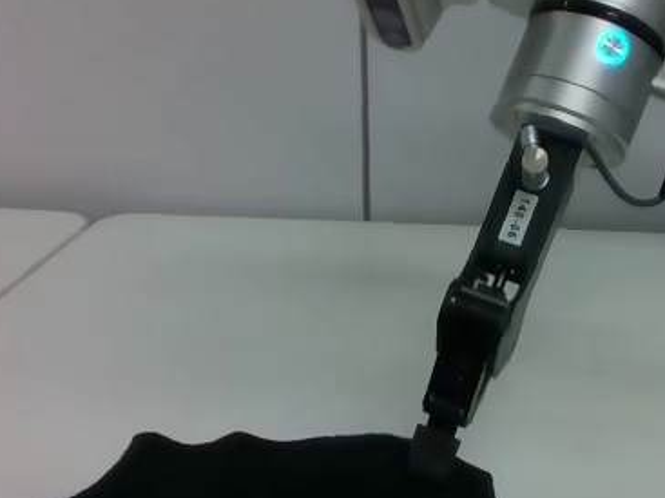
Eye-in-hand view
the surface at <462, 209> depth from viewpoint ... 0.777m
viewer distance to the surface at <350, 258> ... 0.713m
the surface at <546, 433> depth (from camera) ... 0.494m
